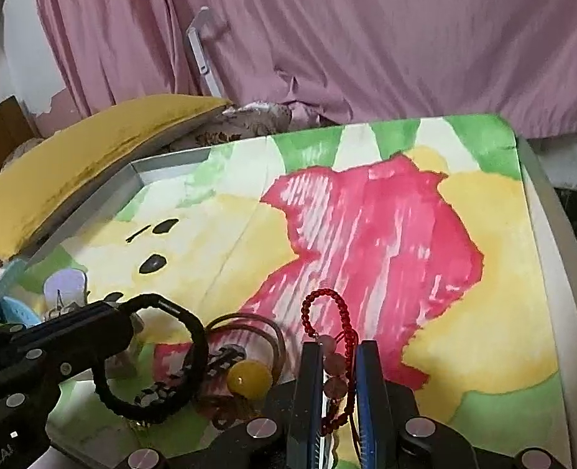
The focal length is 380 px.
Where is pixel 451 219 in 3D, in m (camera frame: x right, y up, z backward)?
(0.095, 0.010, -0.210)

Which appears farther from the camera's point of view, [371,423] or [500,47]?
[500,47]

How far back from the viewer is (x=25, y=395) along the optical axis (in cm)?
9.0

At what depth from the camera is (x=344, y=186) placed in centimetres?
26.0

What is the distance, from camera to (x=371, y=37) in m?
1.05

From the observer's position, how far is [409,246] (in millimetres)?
206

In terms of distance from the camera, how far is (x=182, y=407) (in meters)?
0.16

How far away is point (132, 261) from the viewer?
0.884 ft

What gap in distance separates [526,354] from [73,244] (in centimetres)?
33.2

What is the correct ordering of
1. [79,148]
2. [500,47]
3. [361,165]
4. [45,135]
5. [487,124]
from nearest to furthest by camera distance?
[487,124], [361,165], [79,148], [500,47], [45,135]

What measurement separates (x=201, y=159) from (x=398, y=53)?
959 mm

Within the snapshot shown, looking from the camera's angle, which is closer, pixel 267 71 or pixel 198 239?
pixel 198 239

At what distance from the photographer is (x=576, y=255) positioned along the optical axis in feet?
0.41

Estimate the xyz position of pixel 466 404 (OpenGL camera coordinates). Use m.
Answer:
(0.067, -0.065, -0.124)

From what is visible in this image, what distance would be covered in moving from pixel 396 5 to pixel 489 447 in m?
1.15

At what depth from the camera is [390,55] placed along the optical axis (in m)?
1.06

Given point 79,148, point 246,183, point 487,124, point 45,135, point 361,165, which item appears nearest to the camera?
point 487,124

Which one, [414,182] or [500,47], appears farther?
[500,47]

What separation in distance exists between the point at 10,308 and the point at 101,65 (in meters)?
1.74

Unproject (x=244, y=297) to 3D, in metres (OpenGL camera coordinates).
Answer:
(-0.025, -0.034, -0.207)

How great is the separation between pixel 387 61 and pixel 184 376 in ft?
3.79

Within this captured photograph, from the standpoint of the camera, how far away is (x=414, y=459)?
0.213 ft

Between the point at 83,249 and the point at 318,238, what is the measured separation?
0.21 m
